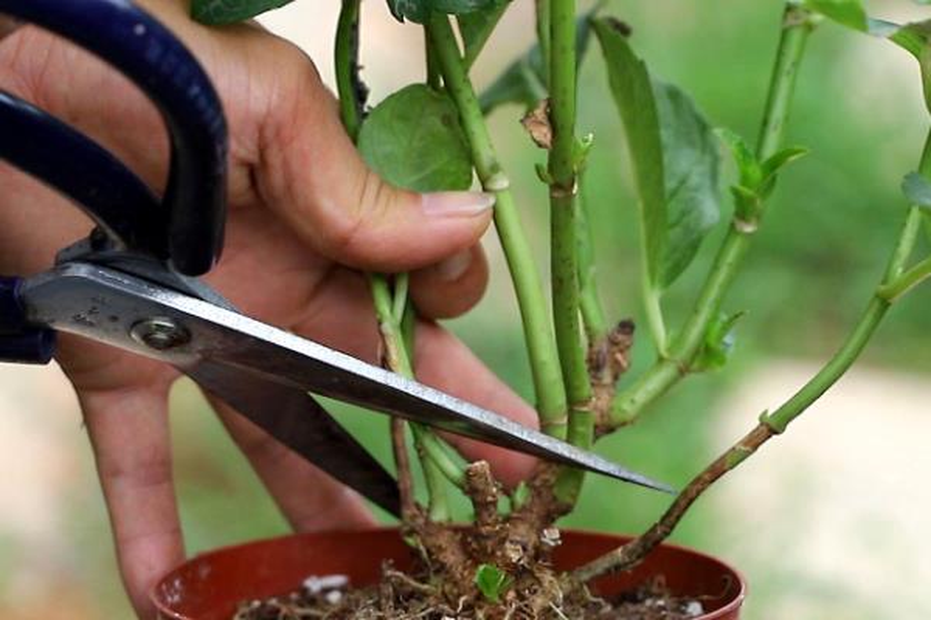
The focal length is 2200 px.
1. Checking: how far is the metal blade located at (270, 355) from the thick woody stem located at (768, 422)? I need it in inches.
3.0
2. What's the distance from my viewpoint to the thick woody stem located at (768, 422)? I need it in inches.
13.3
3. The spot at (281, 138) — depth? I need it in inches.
14.0
